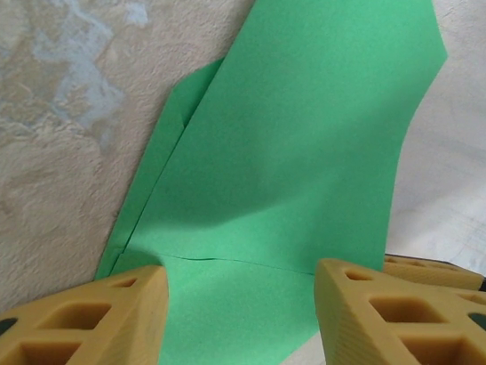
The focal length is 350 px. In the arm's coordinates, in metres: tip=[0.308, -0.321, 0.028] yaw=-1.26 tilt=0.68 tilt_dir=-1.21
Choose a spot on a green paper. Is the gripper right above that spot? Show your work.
Green paper: pixel (234, 312)
Spot straight below the gripper: (217, 257)
Offset right in the image ≈ 0.005 m
Offset up in the image ≈ -0.026 m
Image right, in the arm's axes = (cos(yaw), sin(yaw)) = (cos(-1.26), sin(-1.26)) = (0.306, -0.952)
Image up, in the arm's axes = (-sin(yaw), cos(yaw)) = (0.952, 0.306)
Move = offset right · image right + offset up · image up = 0.005 · (0.306, -0.952) + (-0.026) · (0.952, 0.306) = (-0.023, -0.013) m
New position = tip + move = (0.308, -0.321) + (-0.023, -0.013) = (0.285, -0.334) m
Distance to move = √((-0.023)² + (-0.013)²) = 0.026 m
Lined up (within 0.02 m)? 0.026 ≥ 0.02, so no
